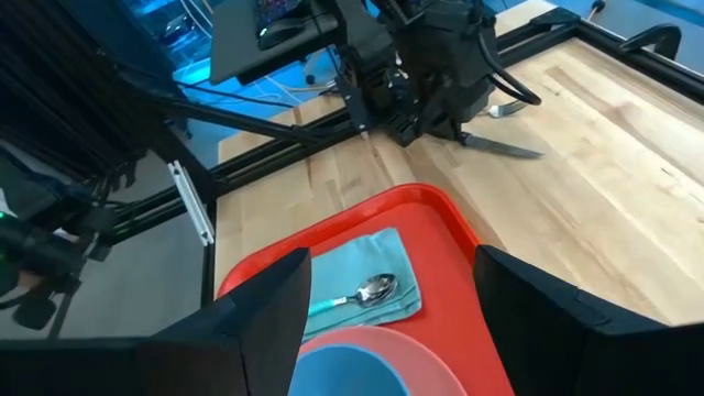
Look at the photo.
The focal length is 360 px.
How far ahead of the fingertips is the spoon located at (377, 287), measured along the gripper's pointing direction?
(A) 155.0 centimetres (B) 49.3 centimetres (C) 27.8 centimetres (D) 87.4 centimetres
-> C
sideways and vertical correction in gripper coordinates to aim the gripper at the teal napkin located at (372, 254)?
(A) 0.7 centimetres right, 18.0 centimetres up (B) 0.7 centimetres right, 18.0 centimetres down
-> B
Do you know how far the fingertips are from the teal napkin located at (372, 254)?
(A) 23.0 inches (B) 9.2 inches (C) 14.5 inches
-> C
